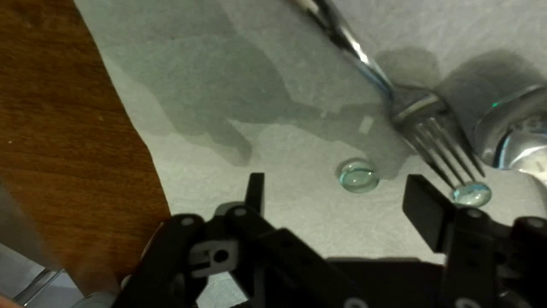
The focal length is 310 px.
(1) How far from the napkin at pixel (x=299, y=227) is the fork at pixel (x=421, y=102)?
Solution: 11.5 centimetres.
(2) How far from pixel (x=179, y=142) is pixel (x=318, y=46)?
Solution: 9.4 centimetres.
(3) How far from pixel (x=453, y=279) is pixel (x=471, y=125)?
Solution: 10.2 centimetres.
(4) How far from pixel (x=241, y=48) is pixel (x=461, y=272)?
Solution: 11.7 centimetres.
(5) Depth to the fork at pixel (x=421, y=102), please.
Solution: 14.6 centimetres.
